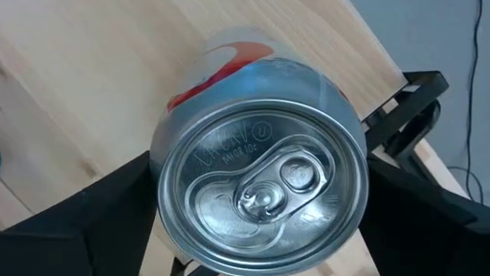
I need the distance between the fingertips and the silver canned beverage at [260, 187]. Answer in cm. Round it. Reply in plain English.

I estimate 3 centimeters.

